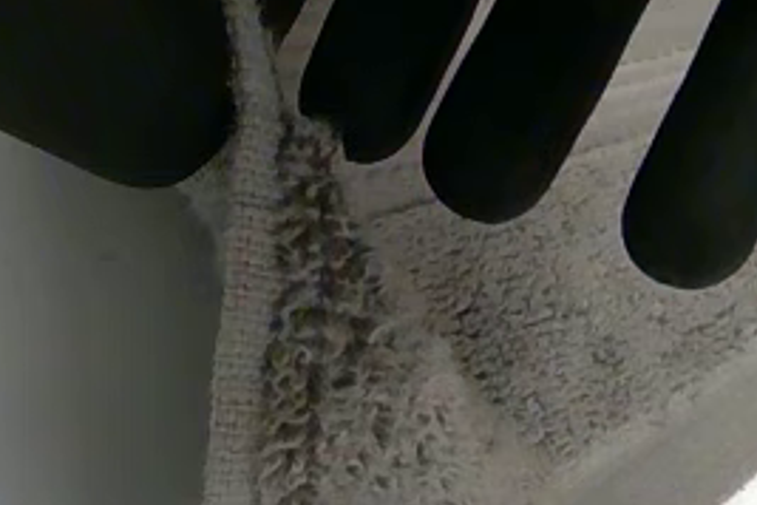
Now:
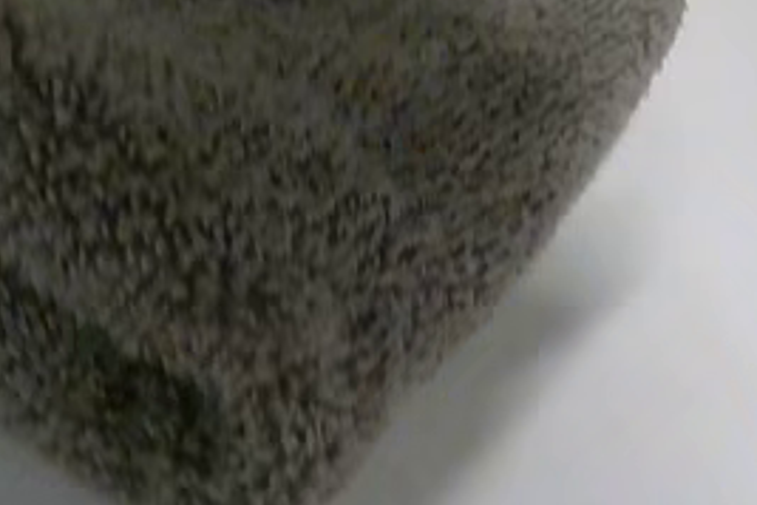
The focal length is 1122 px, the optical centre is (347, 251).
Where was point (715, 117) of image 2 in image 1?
out of view
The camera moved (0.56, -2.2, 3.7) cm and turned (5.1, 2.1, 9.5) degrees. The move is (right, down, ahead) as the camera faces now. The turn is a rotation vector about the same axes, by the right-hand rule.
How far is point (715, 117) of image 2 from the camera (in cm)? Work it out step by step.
In image 1: out of view, so can't triangulate
Depth ≈ 31.2 cm
